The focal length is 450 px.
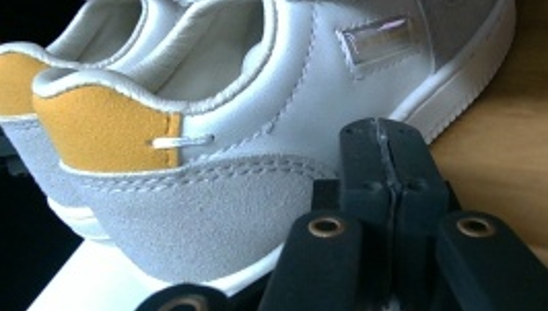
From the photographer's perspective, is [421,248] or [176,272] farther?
[176,272]

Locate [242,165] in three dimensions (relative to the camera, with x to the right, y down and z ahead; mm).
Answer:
(-7, 2, 99)

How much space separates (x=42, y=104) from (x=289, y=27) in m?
0.059

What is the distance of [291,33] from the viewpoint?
9.8cm

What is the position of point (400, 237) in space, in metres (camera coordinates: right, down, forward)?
(0.022, 0.014, 0.075)

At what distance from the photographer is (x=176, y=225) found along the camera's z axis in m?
0.105

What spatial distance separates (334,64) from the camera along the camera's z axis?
0.333ft

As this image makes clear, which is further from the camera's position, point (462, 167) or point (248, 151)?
point (462, 167)

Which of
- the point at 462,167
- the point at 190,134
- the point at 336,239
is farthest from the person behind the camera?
the point at 462,167

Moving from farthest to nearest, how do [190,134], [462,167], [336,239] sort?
1. [462,167]
2. [190,134]
3. [336,239]

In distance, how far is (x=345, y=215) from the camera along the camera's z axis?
0.237 feet

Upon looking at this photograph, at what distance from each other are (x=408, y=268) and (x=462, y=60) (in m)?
0.068

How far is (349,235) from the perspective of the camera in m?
0.067

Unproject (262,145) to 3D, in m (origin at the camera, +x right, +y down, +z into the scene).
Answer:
(-0.002, -0.002, 0.099)

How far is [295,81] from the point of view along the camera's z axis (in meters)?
0.099

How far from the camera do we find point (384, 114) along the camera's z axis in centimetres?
11.2

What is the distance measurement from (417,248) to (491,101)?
0.248ft

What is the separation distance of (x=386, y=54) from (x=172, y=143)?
5.5 centimetres

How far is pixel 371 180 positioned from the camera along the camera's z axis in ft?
0.252

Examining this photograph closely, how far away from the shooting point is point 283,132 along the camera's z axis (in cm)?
10.0

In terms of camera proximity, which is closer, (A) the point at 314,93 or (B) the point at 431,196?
(B) the point at 431,196

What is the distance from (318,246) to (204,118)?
1.65 inches
